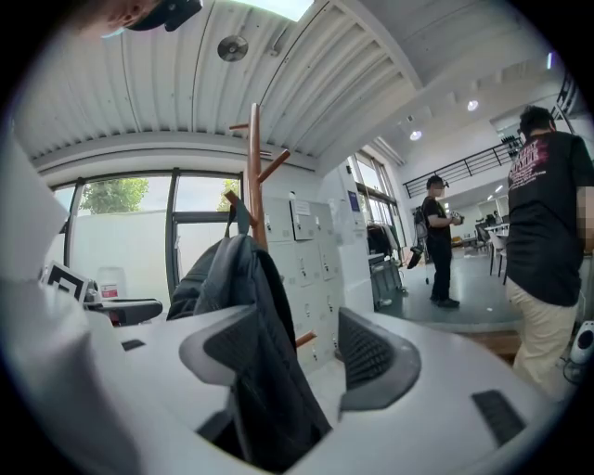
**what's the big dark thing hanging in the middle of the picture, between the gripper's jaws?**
a black backpack

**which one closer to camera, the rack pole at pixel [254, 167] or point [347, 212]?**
The rack pole at pixel [254, 167].

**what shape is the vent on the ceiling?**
round

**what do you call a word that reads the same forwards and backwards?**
a palindrome

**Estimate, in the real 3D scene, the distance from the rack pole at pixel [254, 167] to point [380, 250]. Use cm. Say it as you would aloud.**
Three hundred twenty-one centimetres.

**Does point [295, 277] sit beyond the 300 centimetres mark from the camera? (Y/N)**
N.

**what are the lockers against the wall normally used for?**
they're used for storing people's belongings securely.

